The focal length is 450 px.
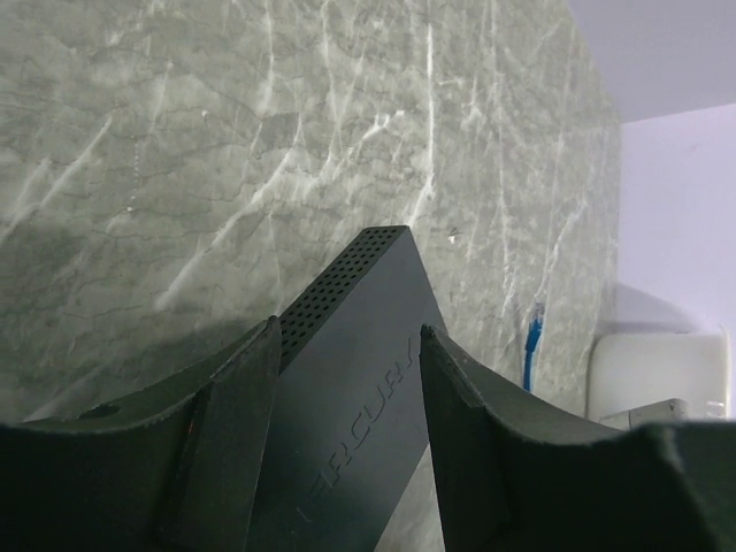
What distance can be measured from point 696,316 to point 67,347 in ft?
2.802

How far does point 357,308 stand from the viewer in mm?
183

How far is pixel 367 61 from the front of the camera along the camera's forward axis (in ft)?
0.723

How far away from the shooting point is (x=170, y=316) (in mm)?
144

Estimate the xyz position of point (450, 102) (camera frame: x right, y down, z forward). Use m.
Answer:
(0.054, -0.113, 0.288)

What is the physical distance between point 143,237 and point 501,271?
283mm

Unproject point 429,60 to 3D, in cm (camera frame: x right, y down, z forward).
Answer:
(3.8, -13.0, 26.6)

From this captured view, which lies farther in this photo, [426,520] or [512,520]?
[426,520]

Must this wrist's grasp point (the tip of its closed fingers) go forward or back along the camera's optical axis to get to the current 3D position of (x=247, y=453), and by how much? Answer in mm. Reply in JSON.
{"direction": "back", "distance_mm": 36}

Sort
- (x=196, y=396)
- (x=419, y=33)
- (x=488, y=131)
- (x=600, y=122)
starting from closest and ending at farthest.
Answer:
(x=196, y=396) → (x=419, y=33) → (x=488, y=131) → (x=600, y=122)

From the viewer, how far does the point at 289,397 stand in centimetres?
15.2

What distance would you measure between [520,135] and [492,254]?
0.119m

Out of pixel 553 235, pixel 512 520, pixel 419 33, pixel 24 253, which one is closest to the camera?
pixel 512 520

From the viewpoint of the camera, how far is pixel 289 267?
0.184 metres

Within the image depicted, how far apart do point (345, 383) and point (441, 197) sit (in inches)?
5.86

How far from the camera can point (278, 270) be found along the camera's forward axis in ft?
0.588

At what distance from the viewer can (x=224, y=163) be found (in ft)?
0.521

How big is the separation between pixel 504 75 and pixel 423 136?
0.475ft

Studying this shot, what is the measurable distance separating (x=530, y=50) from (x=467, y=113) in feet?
0.514

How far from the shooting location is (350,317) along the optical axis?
17.9 cm

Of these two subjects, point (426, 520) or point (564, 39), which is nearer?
point (426, 520)

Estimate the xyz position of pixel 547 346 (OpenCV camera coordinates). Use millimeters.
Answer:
(185, 69, 458)

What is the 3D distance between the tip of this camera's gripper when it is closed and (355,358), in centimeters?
3.5

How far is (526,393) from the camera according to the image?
0.090 metres

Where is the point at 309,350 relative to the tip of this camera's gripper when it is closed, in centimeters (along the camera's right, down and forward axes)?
(-1.4, 0.8, 1.1)

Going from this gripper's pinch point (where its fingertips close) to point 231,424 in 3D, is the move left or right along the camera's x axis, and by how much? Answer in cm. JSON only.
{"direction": "left", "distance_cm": 2.4}
